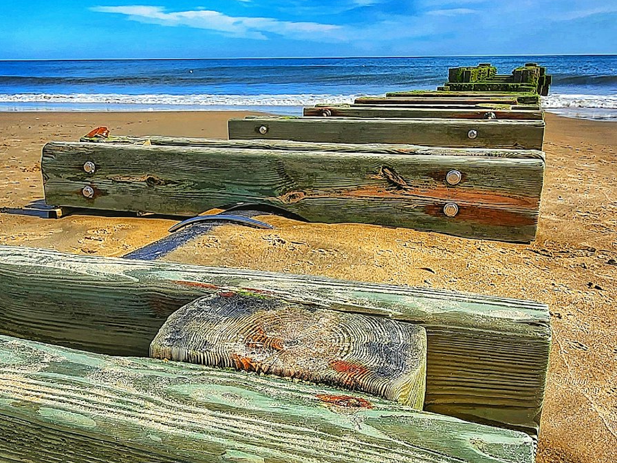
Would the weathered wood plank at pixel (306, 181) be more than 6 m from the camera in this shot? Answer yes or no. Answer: No
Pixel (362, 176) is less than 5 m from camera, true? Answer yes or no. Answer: Yes
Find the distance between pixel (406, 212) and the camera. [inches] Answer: 104.4 in
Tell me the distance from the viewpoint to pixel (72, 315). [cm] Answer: 150.2 cm
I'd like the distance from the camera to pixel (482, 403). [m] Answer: 1.367 m
